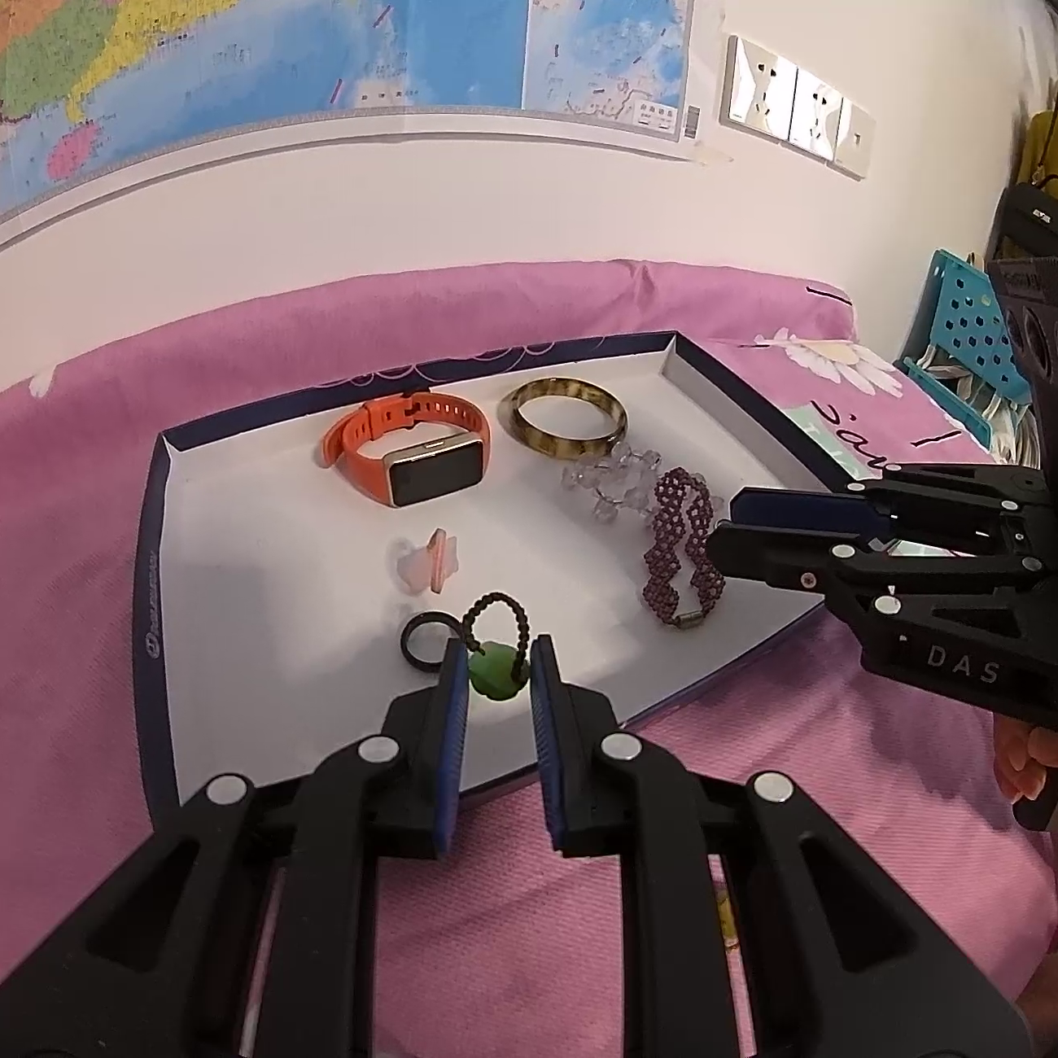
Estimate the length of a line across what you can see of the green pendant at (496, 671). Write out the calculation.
Physical size ≈ 1.5 cm
Endpoints: (495, 700), (499, 643)
Size in the image = sqrt((499 - 495)^2 + (700 - 643)^2) = 57 px
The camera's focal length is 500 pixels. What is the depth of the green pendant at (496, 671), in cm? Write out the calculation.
Distance from the camera = focal length * physical size / size in the image = 500 * 1.5 / 57 = 13.2 cm
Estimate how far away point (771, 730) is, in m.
0.15
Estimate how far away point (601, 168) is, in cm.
28.7
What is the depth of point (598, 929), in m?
0.10
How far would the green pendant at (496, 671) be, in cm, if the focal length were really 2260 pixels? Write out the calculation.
Distance from the camera = focal length * physical size / size in the image = 2260 * 1.5 / 57 = 59.5 cm
